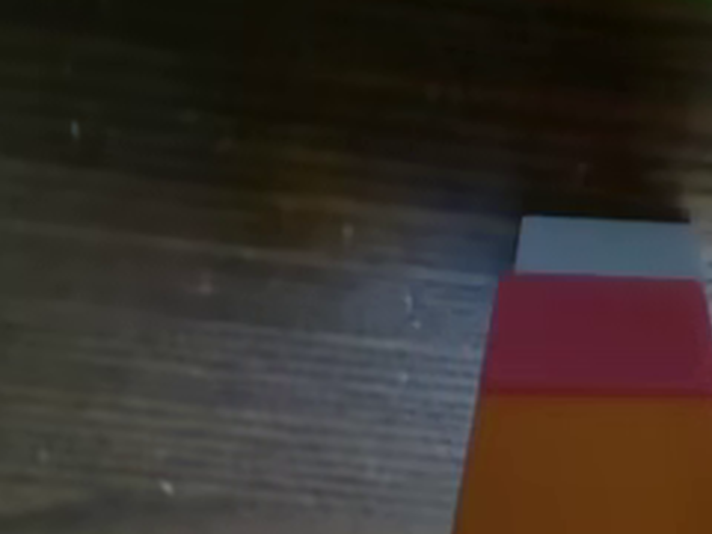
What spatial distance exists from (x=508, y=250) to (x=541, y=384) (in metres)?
0.050

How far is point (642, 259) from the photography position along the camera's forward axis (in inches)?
5.09

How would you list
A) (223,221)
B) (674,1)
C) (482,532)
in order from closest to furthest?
(482,532)
(674,1)
(223,221)

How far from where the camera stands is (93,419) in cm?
17.4

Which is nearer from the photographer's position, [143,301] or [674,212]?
[674,212]

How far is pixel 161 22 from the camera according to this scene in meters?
0.143

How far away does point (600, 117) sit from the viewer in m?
0.134

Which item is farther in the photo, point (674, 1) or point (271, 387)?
point (271, 387)

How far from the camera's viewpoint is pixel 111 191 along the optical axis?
0.155 metres

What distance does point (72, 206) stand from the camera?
158 millimetres

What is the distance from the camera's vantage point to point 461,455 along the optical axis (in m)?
0.163

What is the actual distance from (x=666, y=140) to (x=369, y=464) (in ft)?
0.245

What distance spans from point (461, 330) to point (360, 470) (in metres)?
0.033

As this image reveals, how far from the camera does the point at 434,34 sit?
0.442ft

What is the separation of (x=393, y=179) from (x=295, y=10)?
0.088 ft

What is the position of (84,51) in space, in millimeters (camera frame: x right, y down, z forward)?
(-37, -30, 147)

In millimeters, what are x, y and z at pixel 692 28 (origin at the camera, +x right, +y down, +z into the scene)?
(46, -33, 126)

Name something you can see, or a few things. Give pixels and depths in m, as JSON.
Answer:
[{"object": "pale grey cube", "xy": [609, 247], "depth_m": 0.132}, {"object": "red cube", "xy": [600, 339], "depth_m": 0.105}]
